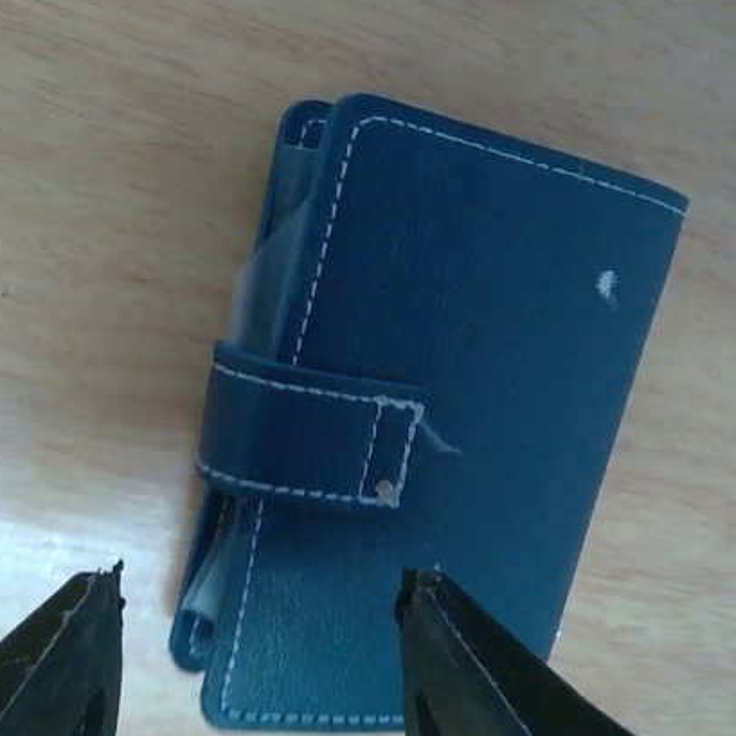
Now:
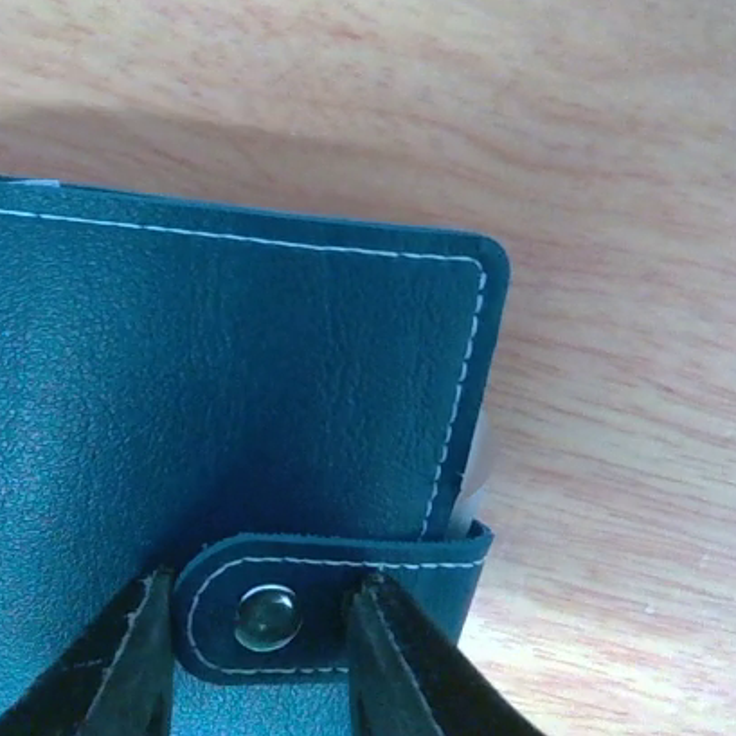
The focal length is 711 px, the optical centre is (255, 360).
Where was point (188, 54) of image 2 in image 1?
[13, 297]
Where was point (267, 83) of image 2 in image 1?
[78, 317]
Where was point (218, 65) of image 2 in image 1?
[38, 304]
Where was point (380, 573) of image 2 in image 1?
on the gripper
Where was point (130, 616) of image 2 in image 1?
on the gripper
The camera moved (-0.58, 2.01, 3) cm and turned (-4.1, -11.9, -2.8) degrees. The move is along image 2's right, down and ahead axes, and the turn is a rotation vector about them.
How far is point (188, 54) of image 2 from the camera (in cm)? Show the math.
In image 1: (13, 297)
Lens distortion: small
Without the rotation = (13, 297) rotated by (4.1, 11.9, 2.8) degrees = (172, 241)
Disparity in y = 241 − 54 = 187 px
Pixels from centre = 241 − 360 = -119 px
Depth = (focal length × move down − pixels from centre × move ahead) ÷ disparity = (711 × 2.01 − (-119) × 3) ÷ 187 = (1429.11 − (-357)) ÷ 187 = 1786.11 ÷ 187 = 9.6 cm
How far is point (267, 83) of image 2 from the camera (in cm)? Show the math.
In image 1: (78, 317)
Lens distortion: small
Without the rotation = (78, 317) rotated by (4.1, 11.9, 2.8) degrees = (232, 263)
Disparity in y = 263 − 83 = 180 px
Pixels from centre = 263 − 360 = -97 px
Depth = (focal length × move down − pixels from centre × move ahead) ÷ disparity = (711 × 2.01 − (-97) × 3) ÷ 180 = (1429.11 − (-291)) ÷ 180 = 1720.11 ÷ 180 = 9.6 cm
